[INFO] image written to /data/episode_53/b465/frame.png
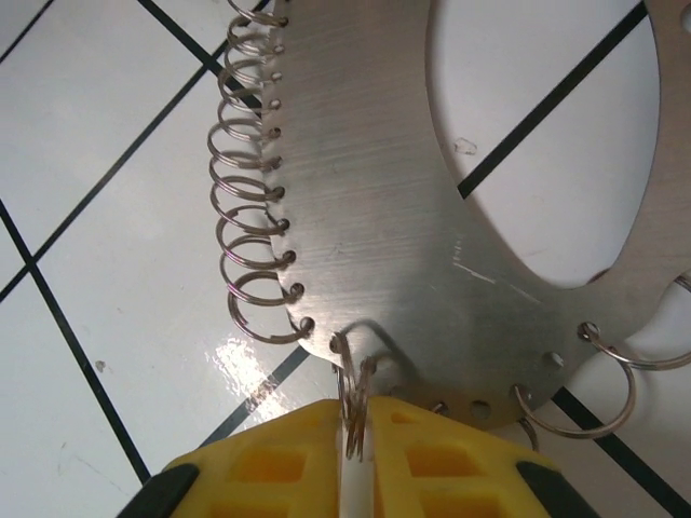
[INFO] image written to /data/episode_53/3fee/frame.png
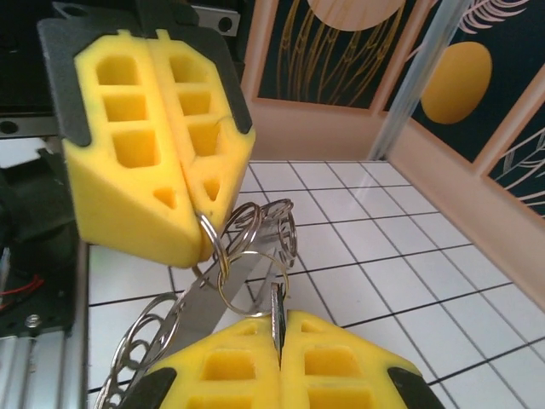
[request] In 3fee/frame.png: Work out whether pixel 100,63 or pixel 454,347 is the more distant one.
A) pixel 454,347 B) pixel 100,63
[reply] A)
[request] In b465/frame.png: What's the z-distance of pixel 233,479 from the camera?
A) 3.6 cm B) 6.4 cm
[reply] B)
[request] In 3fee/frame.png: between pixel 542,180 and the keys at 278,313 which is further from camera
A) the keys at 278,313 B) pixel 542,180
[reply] B)
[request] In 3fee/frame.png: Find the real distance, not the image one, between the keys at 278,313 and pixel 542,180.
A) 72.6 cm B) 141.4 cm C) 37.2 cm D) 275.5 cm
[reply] A)
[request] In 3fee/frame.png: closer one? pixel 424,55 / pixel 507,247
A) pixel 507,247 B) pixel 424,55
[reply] A)
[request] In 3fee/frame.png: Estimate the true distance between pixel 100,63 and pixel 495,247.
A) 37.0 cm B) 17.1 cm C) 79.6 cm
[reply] C)
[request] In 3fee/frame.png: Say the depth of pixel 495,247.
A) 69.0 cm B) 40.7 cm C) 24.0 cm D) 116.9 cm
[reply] A)
